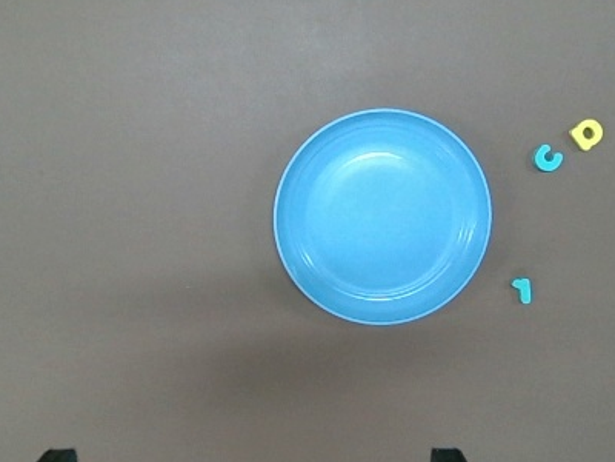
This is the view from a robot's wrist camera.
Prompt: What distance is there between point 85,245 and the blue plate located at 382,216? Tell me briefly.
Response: Roughly 28 centimetres in a straight line.

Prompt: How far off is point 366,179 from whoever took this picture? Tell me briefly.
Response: It's about 56 centimetres away.

